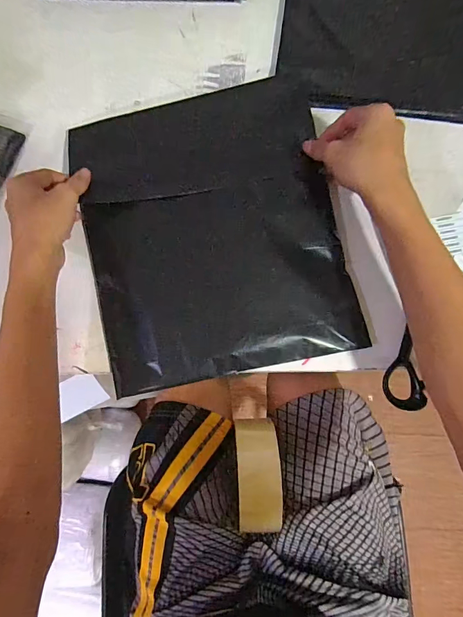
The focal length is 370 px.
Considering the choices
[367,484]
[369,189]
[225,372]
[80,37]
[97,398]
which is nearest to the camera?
[369,189]

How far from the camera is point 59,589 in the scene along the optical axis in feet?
3.047

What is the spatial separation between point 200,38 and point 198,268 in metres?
0.307

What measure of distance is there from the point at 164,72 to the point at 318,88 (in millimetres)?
187

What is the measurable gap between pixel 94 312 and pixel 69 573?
0.962m

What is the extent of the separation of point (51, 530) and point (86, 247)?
0.282m

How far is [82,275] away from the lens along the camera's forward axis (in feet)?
1.340

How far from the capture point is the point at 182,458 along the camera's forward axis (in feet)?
1.426

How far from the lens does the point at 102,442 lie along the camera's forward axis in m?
0.971

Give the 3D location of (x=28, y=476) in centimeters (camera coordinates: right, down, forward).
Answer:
(-15.7, 13.0, 26.7)

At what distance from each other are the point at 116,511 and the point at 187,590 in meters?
0.149

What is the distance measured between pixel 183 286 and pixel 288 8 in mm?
379

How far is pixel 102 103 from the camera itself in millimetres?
467

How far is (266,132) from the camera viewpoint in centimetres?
43.3

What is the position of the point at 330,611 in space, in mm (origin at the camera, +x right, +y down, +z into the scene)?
(106, 327, 378)

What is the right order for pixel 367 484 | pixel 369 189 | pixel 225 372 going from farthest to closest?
pixel 367 484 → pixel 225 372 → pixel 369 189

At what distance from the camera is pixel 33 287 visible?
31.2cm

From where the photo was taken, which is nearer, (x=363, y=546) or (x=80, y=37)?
(x=363, y=546)

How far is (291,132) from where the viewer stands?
437mm

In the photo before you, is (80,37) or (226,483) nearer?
(226,483)

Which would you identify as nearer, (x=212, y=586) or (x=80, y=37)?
(x=212, y=586)

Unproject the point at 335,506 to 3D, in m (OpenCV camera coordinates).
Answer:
(0.117, 0.226, 0.408)

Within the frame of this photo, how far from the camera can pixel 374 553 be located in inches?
15.99
